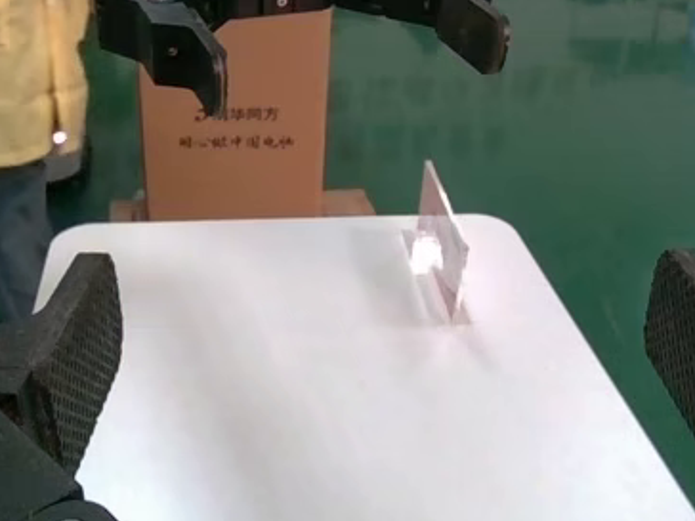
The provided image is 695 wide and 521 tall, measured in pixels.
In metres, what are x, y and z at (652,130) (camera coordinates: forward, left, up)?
(2.672, -0.976, 0.418)

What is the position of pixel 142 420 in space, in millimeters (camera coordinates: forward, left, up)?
(681, 168, -130)

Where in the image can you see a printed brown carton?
(237, 132)

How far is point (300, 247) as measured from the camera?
0.89 m

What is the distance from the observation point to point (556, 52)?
324.0cm

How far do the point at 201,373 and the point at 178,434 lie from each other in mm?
72

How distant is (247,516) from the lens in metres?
0.61

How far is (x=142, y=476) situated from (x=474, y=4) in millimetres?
479

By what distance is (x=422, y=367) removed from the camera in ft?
2.42

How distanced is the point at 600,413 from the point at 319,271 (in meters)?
0.31

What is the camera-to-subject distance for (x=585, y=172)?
2.45 m

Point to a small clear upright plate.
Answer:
(440, 243)

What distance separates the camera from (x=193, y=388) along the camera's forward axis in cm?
71.5

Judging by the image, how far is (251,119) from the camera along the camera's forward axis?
4.441 feet

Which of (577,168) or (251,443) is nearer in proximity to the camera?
(251,443)

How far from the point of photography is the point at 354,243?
35.40 inches

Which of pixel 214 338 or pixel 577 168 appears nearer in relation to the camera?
pixel 214 338

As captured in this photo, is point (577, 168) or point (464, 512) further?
point (577, 168)

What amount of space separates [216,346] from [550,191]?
1776mm
